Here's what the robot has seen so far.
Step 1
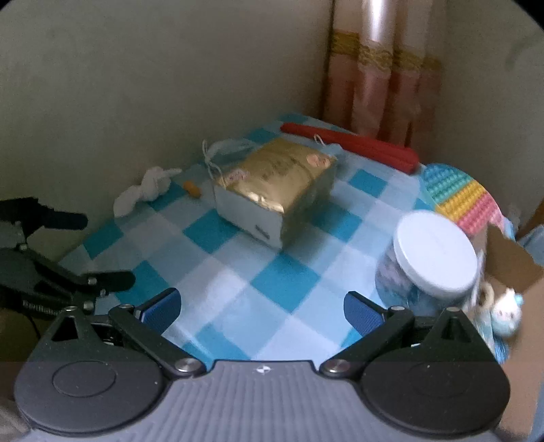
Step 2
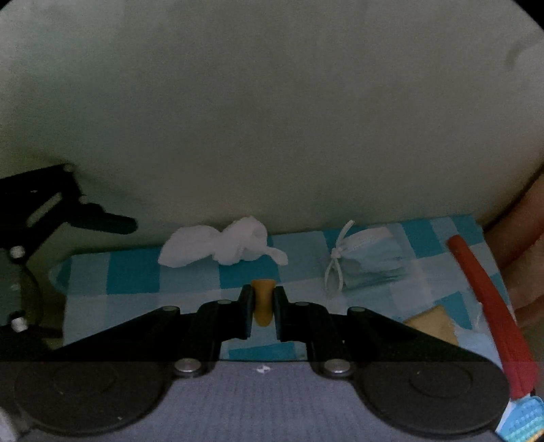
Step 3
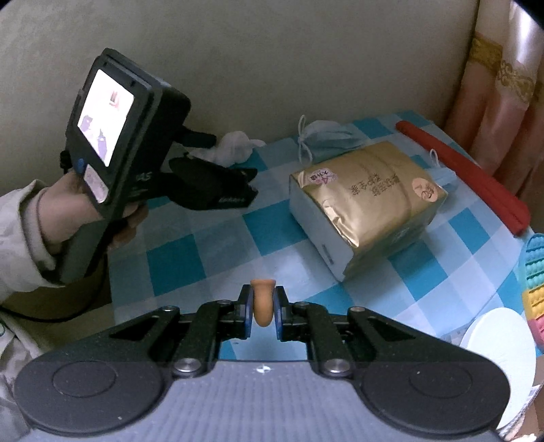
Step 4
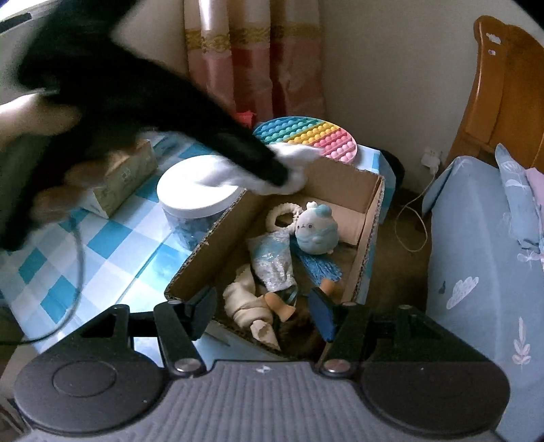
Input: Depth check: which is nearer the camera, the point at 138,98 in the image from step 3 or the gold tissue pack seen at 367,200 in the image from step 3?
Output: the point at 138,98 in the image from step 3
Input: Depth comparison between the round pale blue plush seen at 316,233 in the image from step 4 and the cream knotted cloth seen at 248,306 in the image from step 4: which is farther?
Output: the round pale blue plush
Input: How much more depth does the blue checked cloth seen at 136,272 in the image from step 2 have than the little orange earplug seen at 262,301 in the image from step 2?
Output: 75 mm
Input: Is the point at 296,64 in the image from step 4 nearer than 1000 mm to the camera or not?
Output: yep
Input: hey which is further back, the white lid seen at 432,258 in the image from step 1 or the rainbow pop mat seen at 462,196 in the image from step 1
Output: the rainbow pop mat
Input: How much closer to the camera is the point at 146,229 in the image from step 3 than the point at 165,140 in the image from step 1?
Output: 66 mm
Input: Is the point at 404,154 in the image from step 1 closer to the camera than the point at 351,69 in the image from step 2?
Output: nope
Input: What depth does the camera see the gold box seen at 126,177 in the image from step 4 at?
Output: 325 mm
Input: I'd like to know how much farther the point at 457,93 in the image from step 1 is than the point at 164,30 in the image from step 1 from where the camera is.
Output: 448 mm
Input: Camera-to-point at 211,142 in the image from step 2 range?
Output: 151 mm
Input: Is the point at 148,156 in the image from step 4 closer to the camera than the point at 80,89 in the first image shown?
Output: nope
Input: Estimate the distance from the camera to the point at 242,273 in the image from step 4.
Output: 233 mm
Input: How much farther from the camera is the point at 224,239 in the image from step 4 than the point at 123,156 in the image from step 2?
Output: 95 mm
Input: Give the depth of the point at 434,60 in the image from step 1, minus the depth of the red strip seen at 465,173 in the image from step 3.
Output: 234 mm
